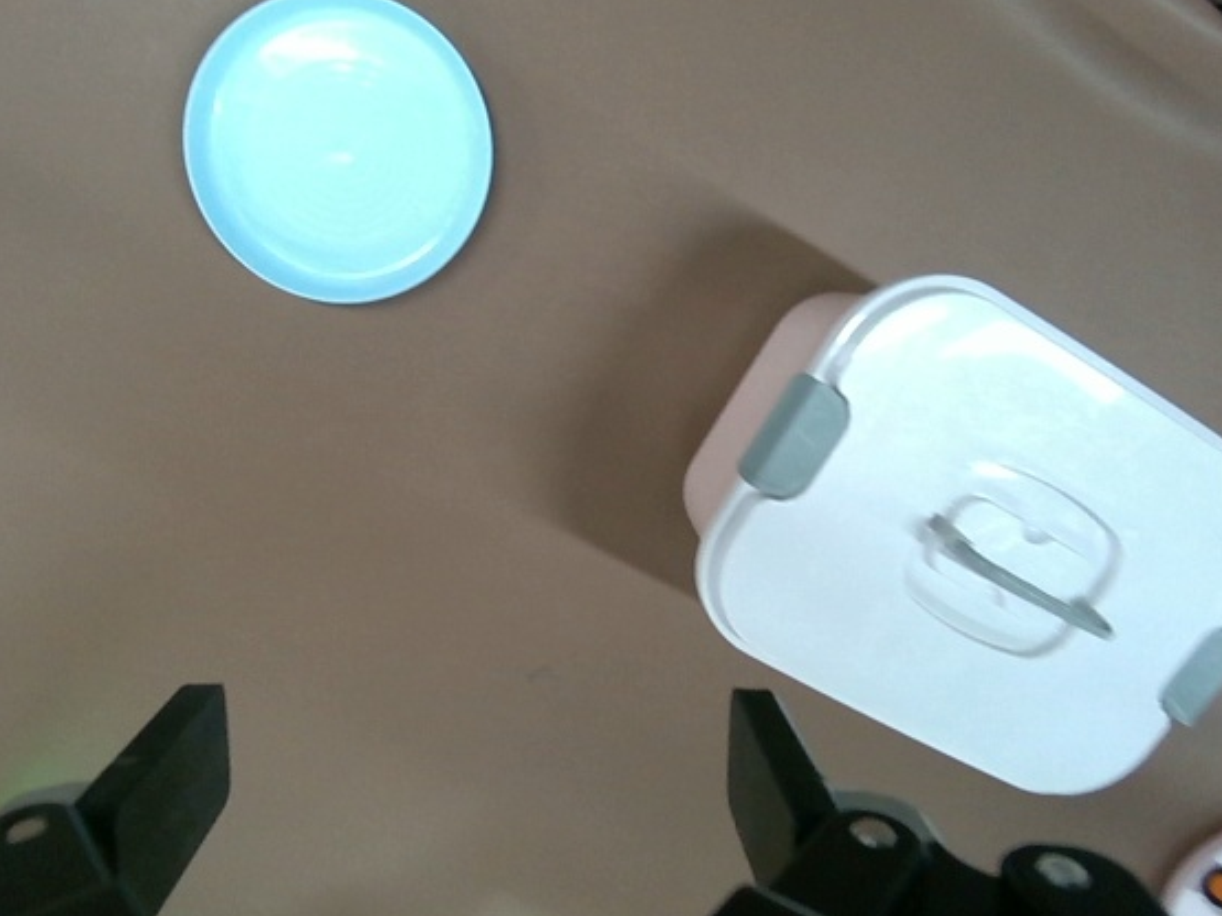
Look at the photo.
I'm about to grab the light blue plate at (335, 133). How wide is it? 19 cm
